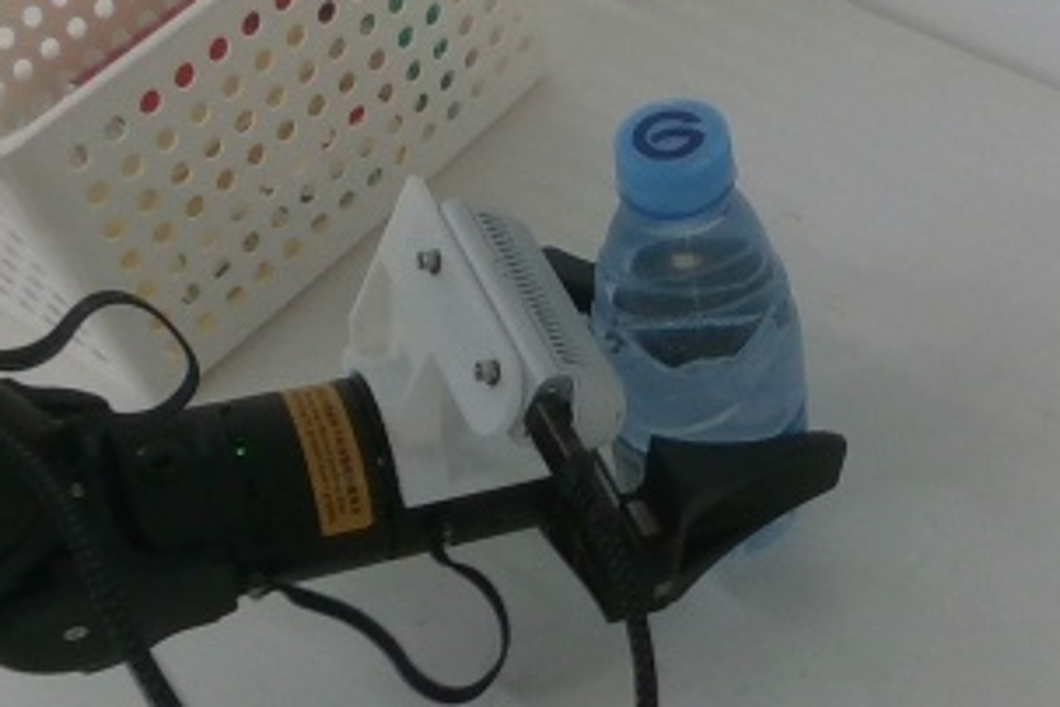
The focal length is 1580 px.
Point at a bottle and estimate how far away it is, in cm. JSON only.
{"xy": [701, 334], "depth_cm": 44.3}
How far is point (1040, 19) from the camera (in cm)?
63.4
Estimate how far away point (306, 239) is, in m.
0.617
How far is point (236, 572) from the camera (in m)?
0.423
